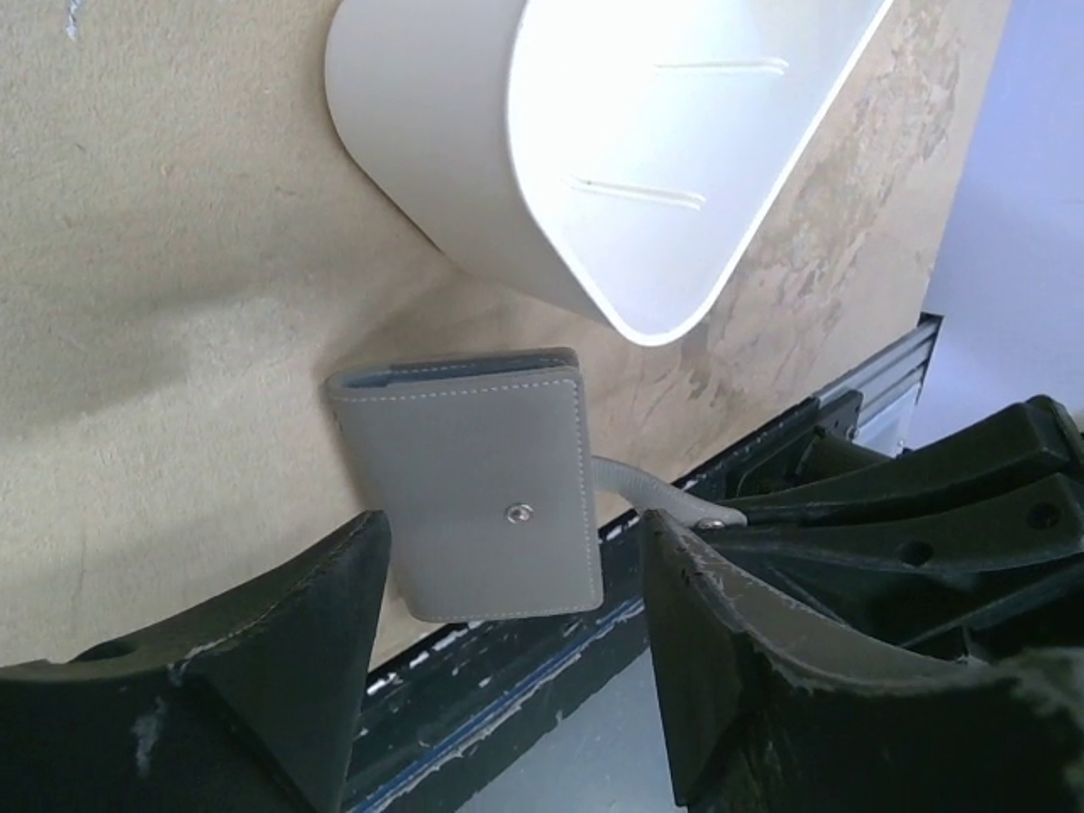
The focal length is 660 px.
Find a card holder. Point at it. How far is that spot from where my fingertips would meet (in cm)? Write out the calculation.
Where the fingertips would meet: at (514, 523), depth ≈ 14.8 cm
Card holder: at (468, 447), depth ≈ 20.5 cm
Forward = object depth − fingertip depth = 20.5 − 14.8 = 5.7 cm
Right of the fingertips ≈ -1.7 cm
Down from the fingertips ≈ -1.4 cm
Straight-line distance = √(forward² + right² + down²) = √(5.7² + (-1.7)² + (-1.4)²) = 6.1 cm
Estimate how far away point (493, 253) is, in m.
0.17
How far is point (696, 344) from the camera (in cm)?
35.5
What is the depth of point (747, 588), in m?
0.10
